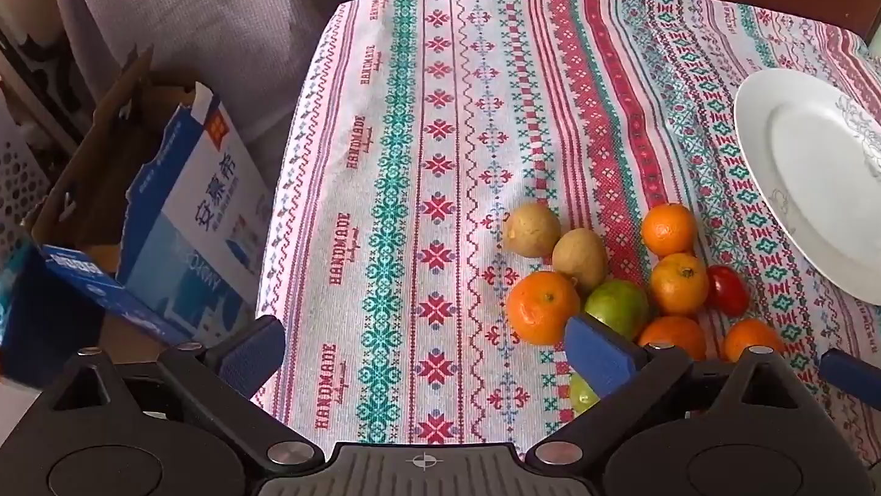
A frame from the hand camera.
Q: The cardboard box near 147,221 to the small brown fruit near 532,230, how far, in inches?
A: 13.2 inches
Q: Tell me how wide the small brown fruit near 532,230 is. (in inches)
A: 1.0 inches
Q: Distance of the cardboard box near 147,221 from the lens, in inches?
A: 14.1 inches
